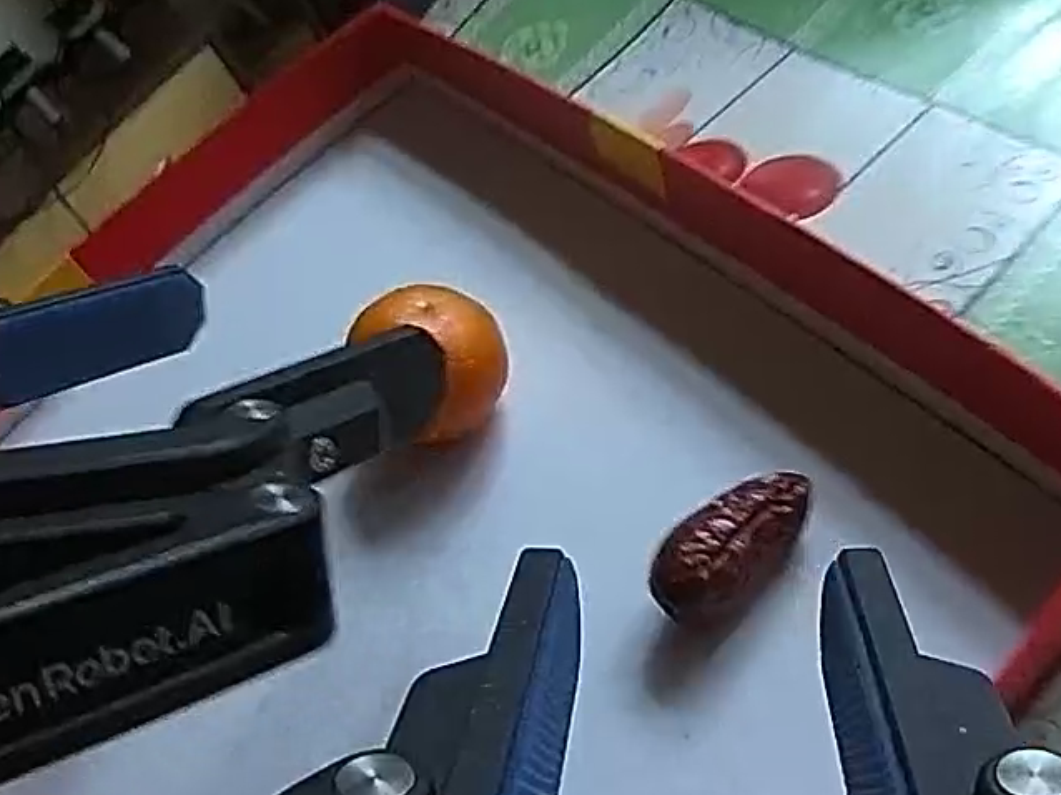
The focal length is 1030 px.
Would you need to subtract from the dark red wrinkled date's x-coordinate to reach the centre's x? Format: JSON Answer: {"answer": "yes"}
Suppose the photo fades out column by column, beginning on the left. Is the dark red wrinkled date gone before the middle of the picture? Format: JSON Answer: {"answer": "no"}
